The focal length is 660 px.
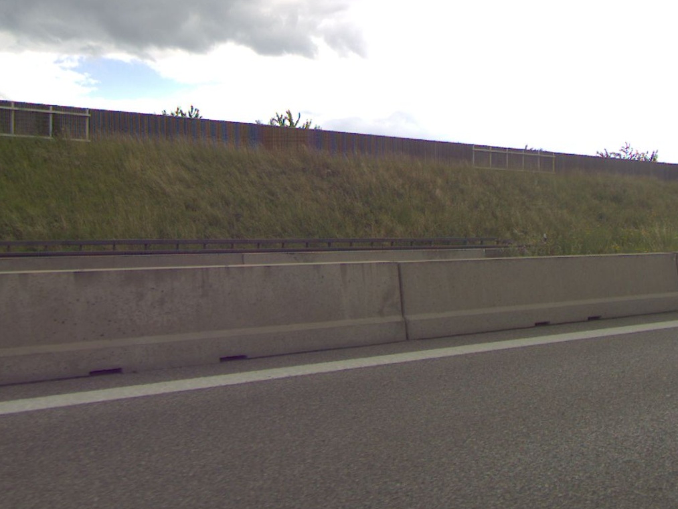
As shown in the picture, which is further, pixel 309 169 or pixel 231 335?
pixel 309 169

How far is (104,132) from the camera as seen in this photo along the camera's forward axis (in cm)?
3612

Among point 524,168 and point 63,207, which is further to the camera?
point 524,168

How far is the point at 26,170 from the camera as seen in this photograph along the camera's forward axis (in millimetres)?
30846

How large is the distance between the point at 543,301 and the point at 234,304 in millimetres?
4790

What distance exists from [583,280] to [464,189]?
3884 cm

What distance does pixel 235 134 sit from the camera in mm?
42198

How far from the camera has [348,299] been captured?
7558 millimetres

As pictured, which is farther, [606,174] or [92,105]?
[606,174]

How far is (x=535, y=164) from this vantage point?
60.5 metres

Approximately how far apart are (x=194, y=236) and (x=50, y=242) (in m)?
6.35

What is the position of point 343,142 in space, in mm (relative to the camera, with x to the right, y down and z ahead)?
(191, -7767, 47585)

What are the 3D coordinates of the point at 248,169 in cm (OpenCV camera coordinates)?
(-543, -489, 3880)

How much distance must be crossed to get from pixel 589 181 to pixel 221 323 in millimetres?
59826

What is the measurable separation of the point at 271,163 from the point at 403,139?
14.3 metres

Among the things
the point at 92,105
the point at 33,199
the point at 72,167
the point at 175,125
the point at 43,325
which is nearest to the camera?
the point at 43,325

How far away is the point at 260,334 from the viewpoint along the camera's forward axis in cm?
674

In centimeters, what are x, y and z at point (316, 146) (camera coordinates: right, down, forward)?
(-167, -731, 4603)

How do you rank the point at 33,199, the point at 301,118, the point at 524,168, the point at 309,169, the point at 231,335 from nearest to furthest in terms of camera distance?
the point at 231,335
the point at 33,199
the point at 309,169
the point at 301,118
the point at 524,168

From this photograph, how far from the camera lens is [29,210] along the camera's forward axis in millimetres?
28345

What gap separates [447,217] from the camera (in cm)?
4373

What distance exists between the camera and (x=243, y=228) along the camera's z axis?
1325 inches

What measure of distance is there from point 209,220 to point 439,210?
673 inches
